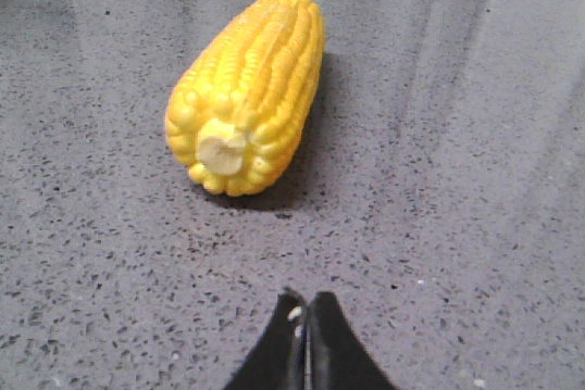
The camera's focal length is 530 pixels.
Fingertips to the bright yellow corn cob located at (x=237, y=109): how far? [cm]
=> Approximately 9.0cm
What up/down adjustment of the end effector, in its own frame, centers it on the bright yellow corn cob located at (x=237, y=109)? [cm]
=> 3.1cm up
